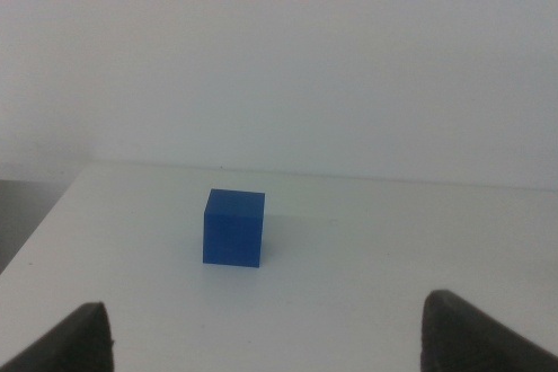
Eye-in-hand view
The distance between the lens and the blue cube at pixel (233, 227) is 441 mm.
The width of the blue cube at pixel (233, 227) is 52 mm.
